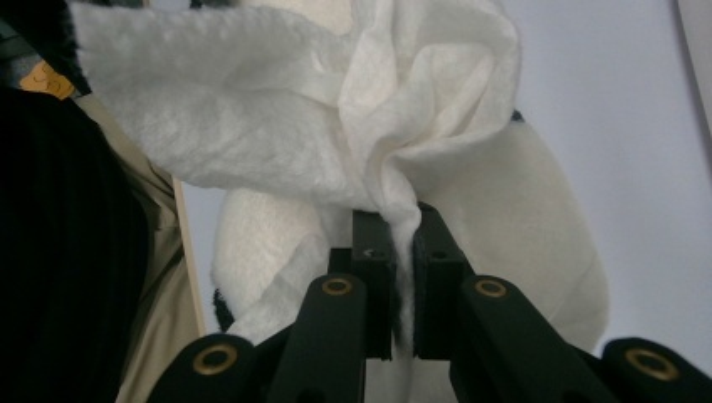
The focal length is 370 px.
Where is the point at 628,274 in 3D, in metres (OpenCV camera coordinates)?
(0.160, 0.043, 0.212)

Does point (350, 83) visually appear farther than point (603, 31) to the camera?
No

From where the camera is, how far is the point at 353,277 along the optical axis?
0.075 m

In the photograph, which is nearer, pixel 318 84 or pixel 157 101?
pixel 157 101

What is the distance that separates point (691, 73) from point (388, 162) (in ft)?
0.870

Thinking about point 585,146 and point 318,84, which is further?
point 585,146

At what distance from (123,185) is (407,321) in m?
0.348

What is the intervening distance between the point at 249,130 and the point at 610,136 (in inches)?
9.13

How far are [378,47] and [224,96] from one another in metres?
0.053

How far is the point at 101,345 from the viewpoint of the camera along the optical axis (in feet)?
1.018

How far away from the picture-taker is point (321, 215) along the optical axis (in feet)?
0.424

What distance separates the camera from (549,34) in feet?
0.835

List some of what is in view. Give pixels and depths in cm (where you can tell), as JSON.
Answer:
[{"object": "wipe", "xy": [336, 108], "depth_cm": 13.0}, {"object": "plush", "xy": [536, 219]}]

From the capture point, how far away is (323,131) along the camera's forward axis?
0.119 meters

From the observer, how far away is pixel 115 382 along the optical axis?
321 mm

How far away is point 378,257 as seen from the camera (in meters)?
0.079

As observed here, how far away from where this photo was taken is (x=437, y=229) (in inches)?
3.54

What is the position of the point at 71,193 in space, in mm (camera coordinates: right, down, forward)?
(-236, -6, 301)
